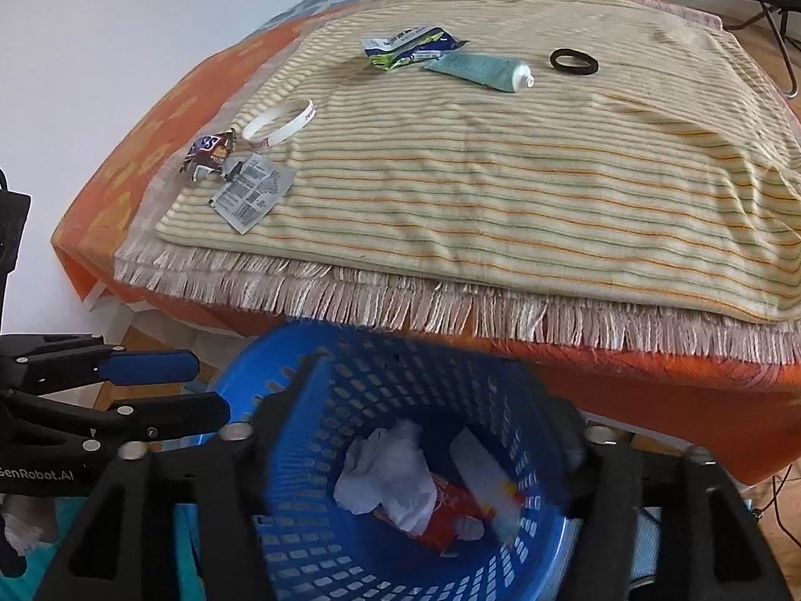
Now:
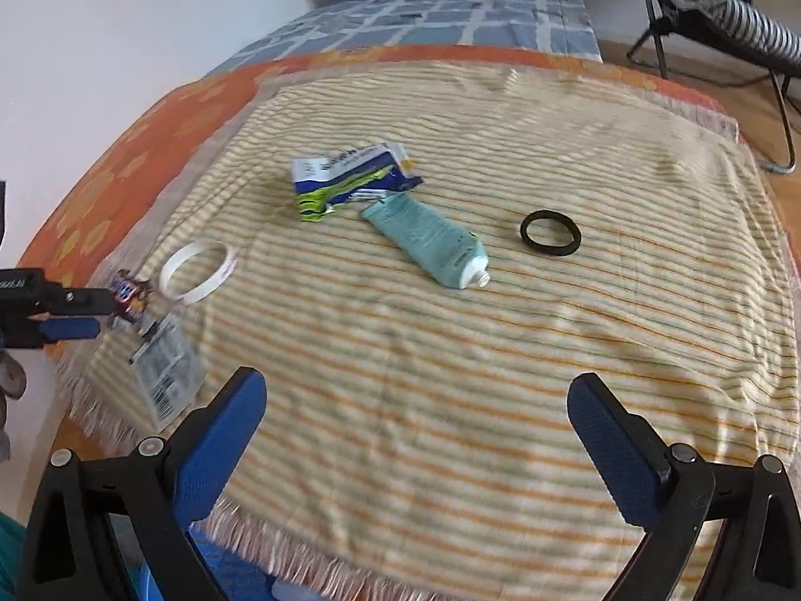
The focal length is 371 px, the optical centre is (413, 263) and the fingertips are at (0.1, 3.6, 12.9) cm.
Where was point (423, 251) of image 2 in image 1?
[479, 73]
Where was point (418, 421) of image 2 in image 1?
[499, 160]
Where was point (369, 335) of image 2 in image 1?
[446, 120]
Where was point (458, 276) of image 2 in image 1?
[510, 80]
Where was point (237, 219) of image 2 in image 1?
[311, 90]
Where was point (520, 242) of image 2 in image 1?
[551, 68]
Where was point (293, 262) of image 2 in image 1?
[370, 99]
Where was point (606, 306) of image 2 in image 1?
[627, 96]
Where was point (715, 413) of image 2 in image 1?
[738, 151]
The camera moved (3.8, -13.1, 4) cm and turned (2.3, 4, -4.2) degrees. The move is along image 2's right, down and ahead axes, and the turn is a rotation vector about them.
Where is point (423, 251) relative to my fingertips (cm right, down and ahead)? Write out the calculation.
Same point in image 1: (479, 73)
Lens distortion: too large to triangulate
Depth by eye: about 23.8 cm
Right of the camera = (x - centre x) * depth / focal length = (423 - 413) * 23.8 / 371 = 0.6 cm
Down from the camera = (y - centre y) * depth / focal length = (251 - 263) * 23.8 / 371 = -0.8 cm
From the fingertips = (right, down, depth) - fingertips = (0.6, -0.8, 23.8) - (0.1, 3.6, 12.9) = (0.5, -4.4, 10.9) cm
Between the fingers? no
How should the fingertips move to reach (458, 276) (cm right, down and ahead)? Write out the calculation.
Same point in image 1: (510, 80)
Lens distortion: too large to triangulate
Depth by eye: about 21.6 cm
Right of the camera = (x - centre x) * depth / focal length = (458 - 413) * 21.6 / 371 = 2.6 cm
Down from the camera = (y - centre y) * depth / focal length = (276 - 263) * 21.6 / 371 = 0.8 cm
From the fingertips = (right, down, depth) - fingertips = (2.6, 0.8, 21.6) - (0.1, 3.6, 12.9) = (2.5, -2.8, 8.7) cm
Between the fingers? no
